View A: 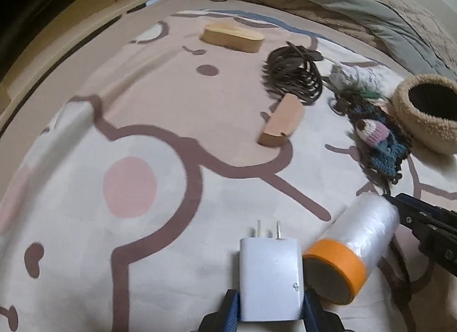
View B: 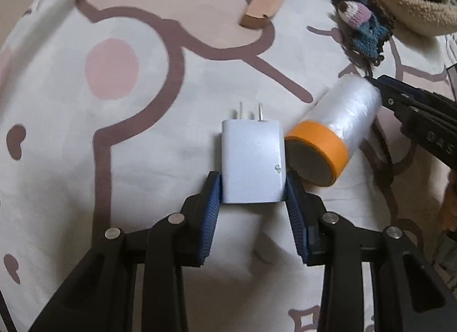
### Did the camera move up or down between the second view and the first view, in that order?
up

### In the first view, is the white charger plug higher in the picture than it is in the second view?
no

